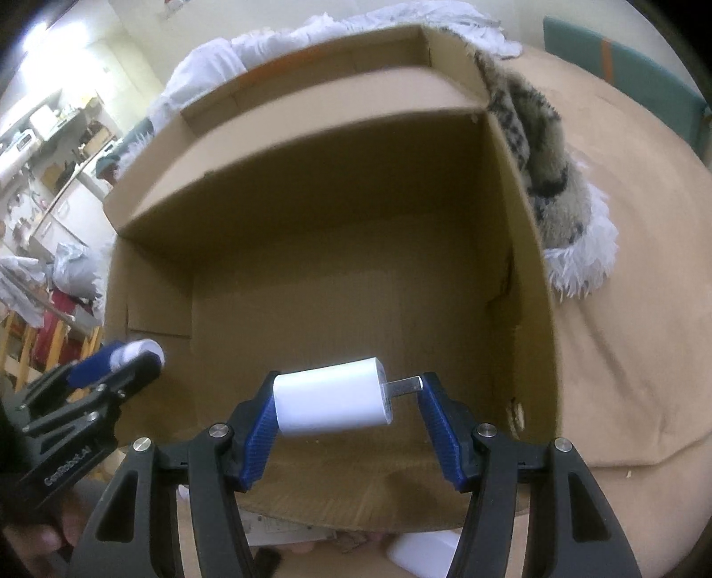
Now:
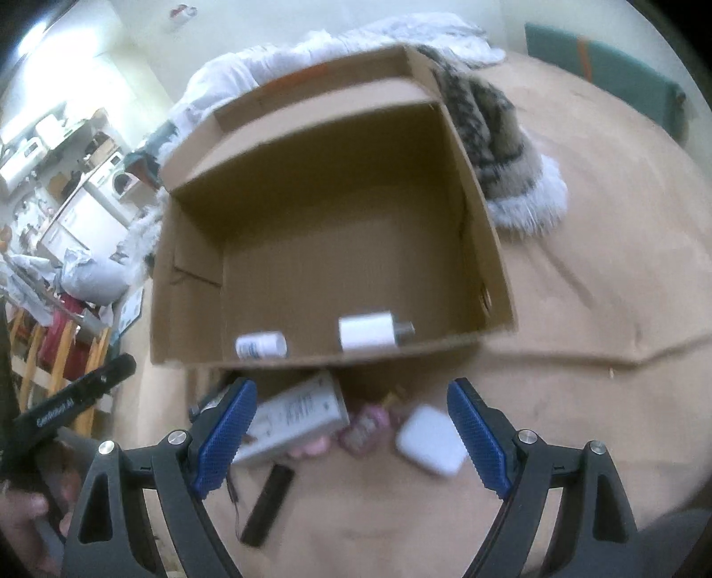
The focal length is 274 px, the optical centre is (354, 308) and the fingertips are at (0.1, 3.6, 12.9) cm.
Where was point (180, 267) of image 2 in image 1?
[134, 327]
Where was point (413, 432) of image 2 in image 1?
[406, 549]
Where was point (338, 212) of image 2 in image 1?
[334, 252]
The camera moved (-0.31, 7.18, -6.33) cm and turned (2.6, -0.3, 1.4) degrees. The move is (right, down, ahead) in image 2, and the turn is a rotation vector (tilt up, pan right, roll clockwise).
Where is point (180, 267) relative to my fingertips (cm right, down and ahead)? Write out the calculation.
In image 1: (134, 327)
Lens distortion: too large to triangulate
Depth by eye ≈ 24.4 cm
Right of the camera ≈ -18.3 cm
Down from the camera ≈ -4.3 cm
From the fingertips = (right, down, depth) - fingertips = (-18.3, -4.3, 24.4) - (0.1, 3.6, 12.9) = (-18.4, -7.9, 11.5) cm
Between the fingers? no
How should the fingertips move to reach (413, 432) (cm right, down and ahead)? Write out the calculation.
In image 1: (406, 549)
Lens distortion: too large to triangulate
Depth by eye ≈ 18.3 cm
Right of the camera ≈ 4.4 cm
Down from the camera ≈ 9.1 cm
From the fingertips = (right, down, depth) - fingertips = (4.4, 9.1, 18.3) - (0.1, 3.6, 12.9) = (4.3, 5.5, 5.4) cm
Between the fingers? no
